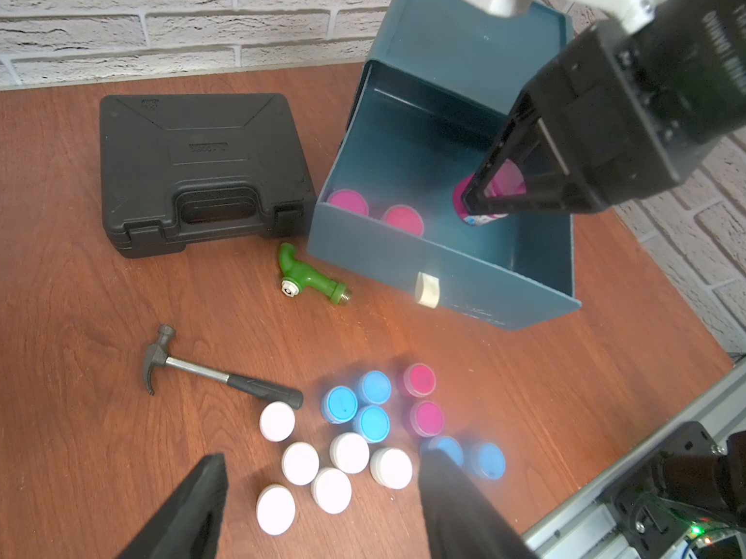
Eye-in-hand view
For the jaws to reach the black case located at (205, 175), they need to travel 14 centimeters to the left, 2 centimeters up and 32 centimeters forward.
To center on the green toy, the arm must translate left.
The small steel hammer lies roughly 27 centimeters from the fingertips.
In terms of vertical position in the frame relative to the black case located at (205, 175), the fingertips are further down.
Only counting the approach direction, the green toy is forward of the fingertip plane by 29 centimeters.
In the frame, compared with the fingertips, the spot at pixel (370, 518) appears lower.
